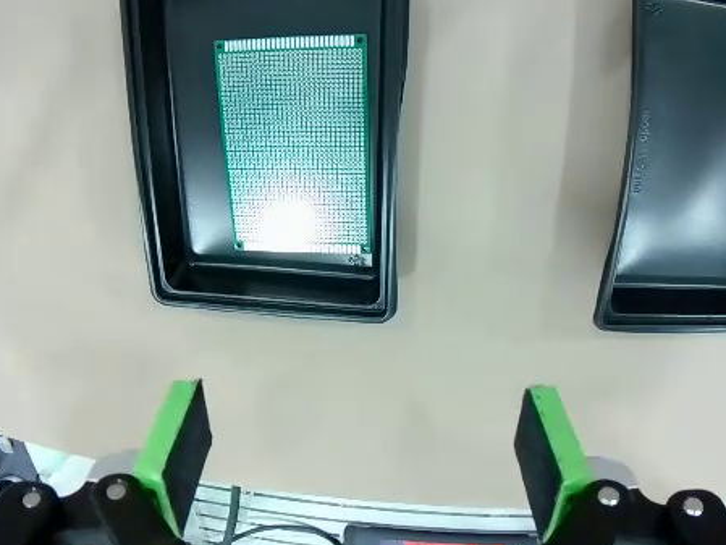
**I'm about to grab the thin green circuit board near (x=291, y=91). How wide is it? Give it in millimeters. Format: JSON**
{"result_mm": 78}

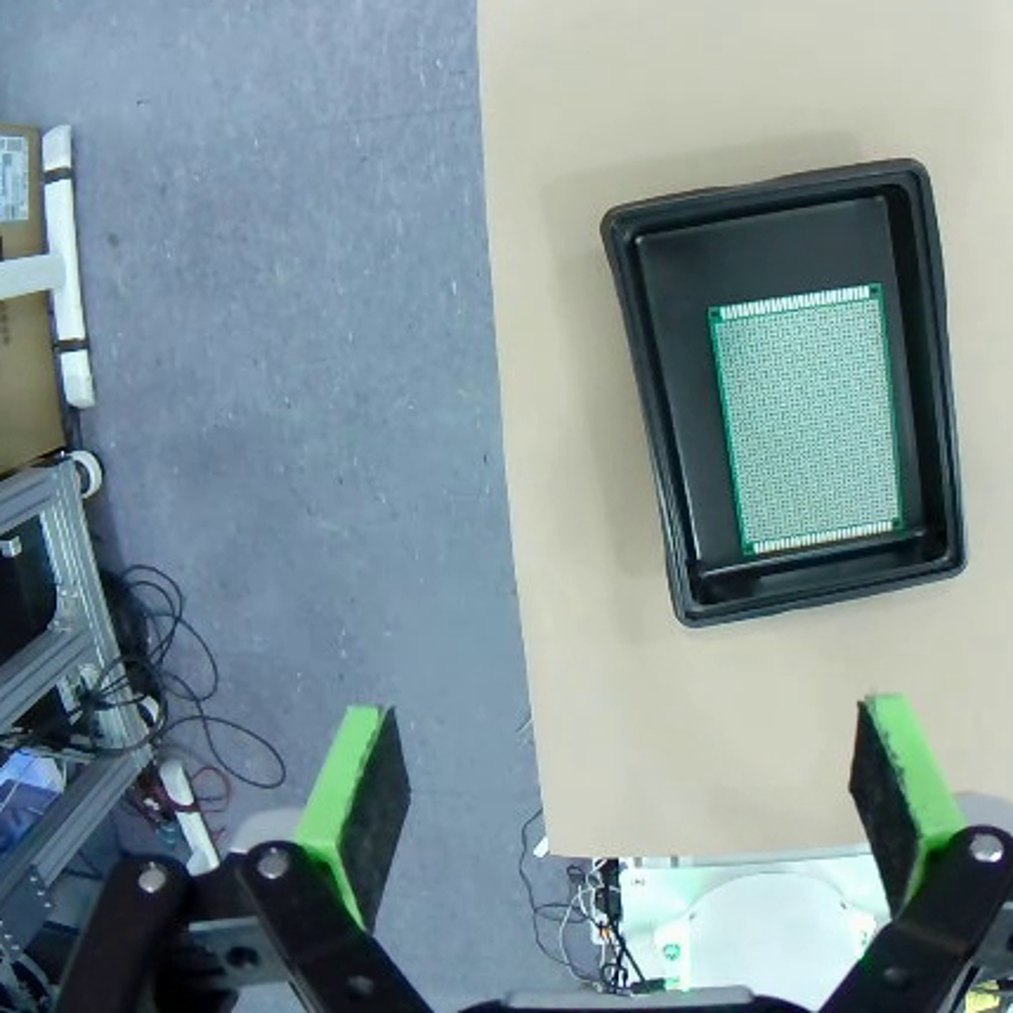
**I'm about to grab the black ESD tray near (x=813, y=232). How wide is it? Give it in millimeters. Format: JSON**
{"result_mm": 133}

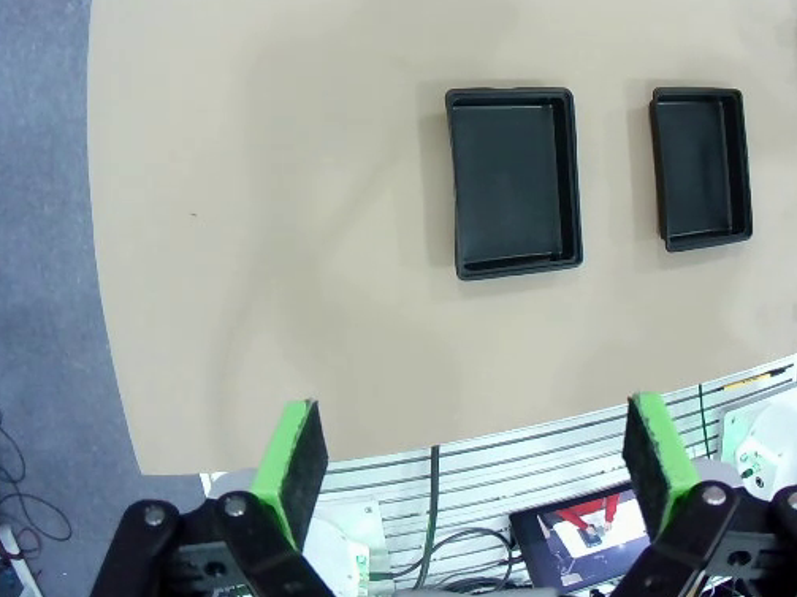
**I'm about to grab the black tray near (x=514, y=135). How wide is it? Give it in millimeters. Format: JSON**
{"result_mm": 128}

